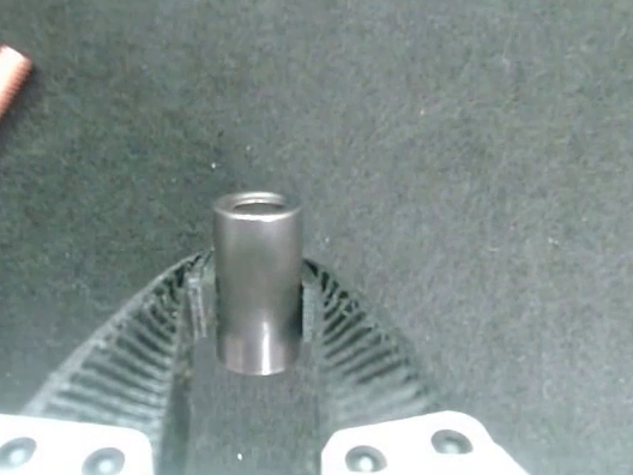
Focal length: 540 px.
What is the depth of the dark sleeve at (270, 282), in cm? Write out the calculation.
Real span ≈ 1.8 cm
Opposite edges: (216, 284), (301, 282)
Apparent span = sqrt((301 - 216)^2 + (284 - 282)^2) = 85 px
Distance = focal length * real span / apparent span = 540 * 1.8 / 85 = 11.4 cm
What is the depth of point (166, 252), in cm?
15.9
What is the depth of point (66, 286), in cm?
16.2
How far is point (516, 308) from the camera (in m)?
0.151
